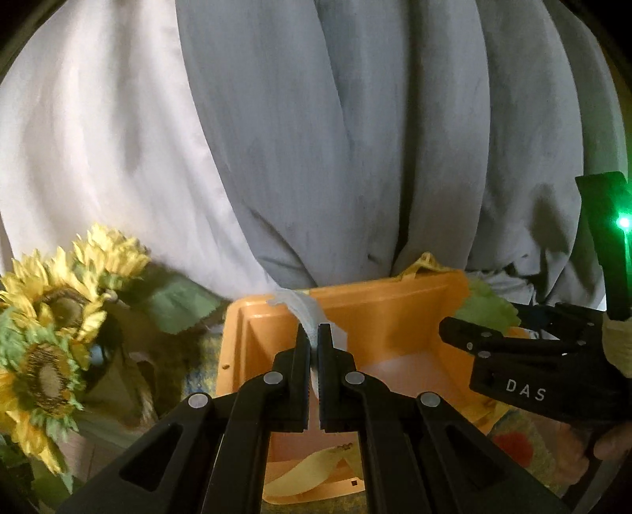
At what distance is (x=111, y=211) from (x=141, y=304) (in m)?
0.108

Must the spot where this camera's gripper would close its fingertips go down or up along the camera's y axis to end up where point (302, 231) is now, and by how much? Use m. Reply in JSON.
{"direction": "up", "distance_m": 0.073}

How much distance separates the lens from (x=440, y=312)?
0.990 ft

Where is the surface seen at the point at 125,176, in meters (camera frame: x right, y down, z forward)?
(-0.193, -0.094, 0.180)

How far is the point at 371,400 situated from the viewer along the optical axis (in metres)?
0.066

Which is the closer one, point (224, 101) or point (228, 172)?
point (224, 101)

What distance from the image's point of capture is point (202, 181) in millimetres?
269

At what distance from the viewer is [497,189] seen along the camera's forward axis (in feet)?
0.889

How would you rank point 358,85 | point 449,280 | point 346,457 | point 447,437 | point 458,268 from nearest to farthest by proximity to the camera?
point 447,437 → point 346,457 → point 358,85 → point 449,280 → point 458,268

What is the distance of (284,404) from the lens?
0.072 m

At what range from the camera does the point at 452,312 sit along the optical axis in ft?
0.921

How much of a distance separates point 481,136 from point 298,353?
287mm

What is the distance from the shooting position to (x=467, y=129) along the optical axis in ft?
0.625

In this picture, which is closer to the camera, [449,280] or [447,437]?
[447,437]

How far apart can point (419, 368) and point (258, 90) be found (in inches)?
15.41

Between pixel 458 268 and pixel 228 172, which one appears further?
pixel 458 268

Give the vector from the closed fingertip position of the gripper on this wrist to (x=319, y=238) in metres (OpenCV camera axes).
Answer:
(0.007, -0.066, 0.126)

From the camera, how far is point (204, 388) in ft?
0.952

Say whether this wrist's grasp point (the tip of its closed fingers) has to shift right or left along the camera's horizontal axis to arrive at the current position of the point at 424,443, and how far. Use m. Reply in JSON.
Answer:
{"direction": "right", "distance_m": 0.033}

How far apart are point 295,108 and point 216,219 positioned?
0.177m

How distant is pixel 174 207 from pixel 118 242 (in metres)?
0.078

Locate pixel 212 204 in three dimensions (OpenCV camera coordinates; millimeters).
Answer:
(-130, -83, 287)

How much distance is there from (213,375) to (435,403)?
32.1 centimetres

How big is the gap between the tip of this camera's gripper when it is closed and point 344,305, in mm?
142

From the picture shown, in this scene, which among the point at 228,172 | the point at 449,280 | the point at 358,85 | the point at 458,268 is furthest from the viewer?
the point at 458,268

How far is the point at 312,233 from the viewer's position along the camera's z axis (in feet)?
0.828

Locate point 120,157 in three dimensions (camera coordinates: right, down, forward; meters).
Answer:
(-0.196, -0.112, 0.169)
